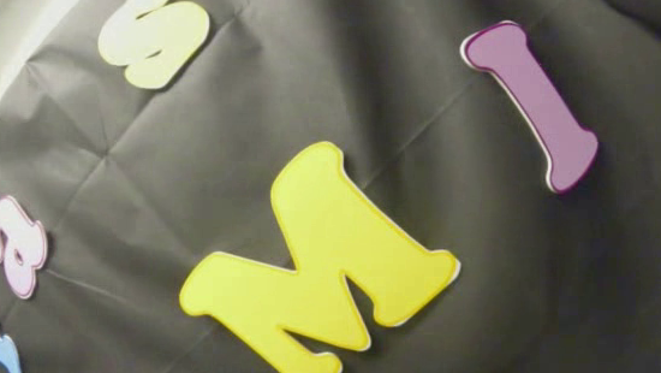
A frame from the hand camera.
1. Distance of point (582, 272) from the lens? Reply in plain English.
48.4 centimeters, roughly.
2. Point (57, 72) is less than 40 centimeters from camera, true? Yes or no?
No
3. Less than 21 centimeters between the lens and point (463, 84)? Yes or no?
No
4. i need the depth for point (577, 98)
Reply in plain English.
About 49.3 centimeters.
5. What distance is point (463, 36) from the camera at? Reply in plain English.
I'd say 51.4 centimeters.
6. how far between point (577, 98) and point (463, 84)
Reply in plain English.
Approximately 19.0 centimeters.
